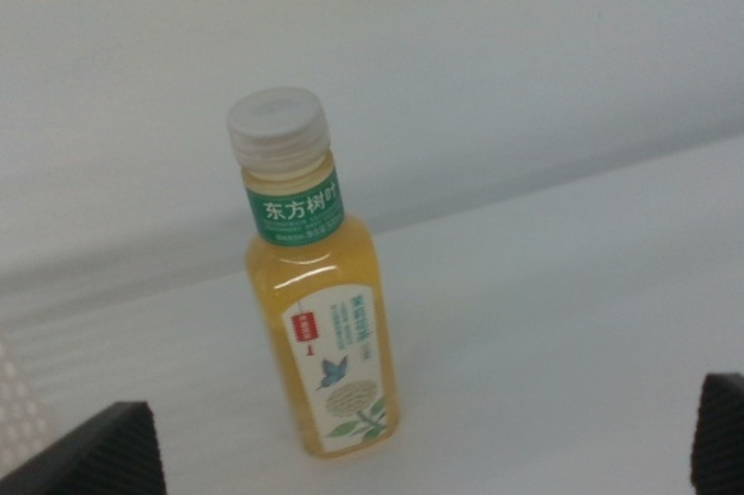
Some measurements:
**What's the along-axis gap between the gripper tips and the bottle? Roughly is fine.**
19 centimeters ahead.

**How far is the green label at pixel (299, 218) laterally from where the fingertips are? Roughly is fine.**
Around 5 centimeters left.

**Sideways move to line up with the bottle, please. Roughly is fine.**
Roughly 4 centimeters left.

